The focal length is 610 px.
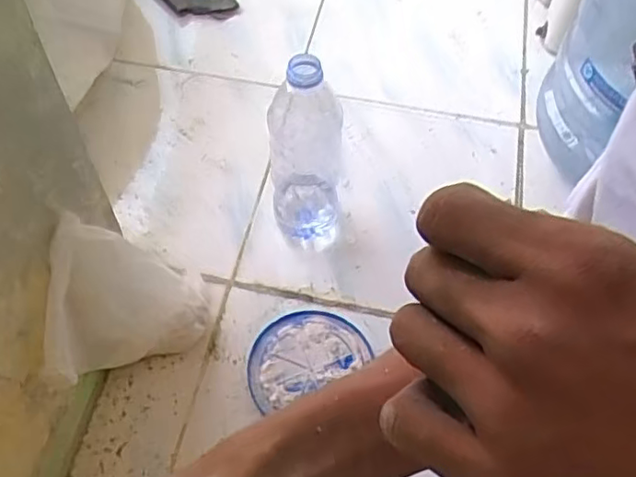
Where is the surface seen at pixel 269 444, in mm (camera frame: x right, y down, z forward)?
(-21, 90, 268)

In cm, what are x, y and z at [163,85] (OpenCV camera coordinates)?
(-20.0, -19.8, 78.5)

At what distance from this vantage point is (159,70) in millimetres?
799

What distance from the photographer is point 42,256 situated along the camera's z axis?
0.447 m

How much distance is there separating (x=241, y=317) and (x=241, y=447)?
368mm

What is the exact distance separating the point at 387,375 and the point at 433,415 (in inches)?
5.19

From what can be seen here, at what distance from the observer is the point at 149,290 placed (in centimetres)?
55.0

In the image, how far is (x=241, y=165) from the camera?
736 millimetres

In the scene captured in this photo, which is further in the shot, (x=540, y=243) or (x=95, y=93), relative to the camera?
(x=95, y=93)

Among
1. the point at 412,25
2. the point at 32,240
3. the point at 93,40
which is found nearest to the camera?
the point at 32,240

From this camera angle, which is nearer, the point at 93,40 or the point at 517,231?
the point at 517,231

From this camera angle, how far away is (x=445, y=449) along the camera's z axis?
0.573ft

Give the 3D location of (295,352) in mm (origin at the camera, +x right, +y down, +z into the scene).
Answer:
(-22, 114, 612)

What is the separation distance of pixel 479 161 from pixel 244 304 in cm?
33.0

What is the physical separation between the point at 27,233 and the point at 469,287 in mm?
344

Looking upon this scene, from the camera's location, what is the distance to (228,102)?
0.789m

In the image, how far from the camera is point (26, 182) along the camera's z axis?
0.409 m

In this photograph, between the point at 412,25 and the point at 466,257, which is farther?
the point at 412,25

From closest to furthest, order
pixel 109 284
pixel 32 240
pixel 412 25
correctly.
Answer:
pixel 32 240, pixel 109 284, pixel 412 25

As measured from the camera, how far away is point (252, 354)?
0.611 meters

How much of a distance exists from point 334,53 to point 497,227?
77.9 cm

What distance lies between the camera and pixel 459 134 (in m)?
0.754
